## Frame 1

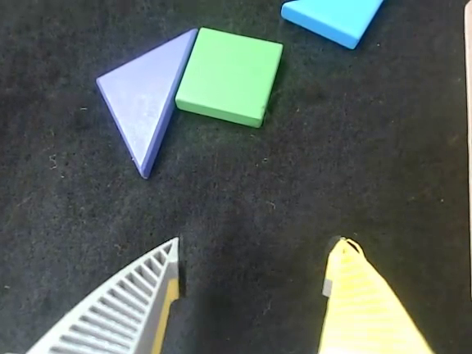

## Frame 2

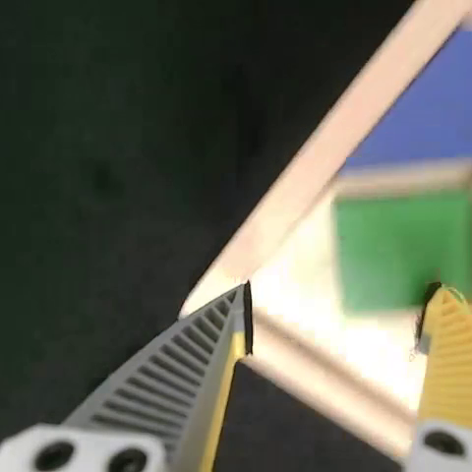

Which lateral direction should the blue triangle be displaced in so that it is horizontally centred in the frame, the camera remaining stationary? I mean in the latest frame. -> left
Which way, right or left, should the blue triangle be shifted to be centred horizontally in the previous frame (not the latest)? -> right
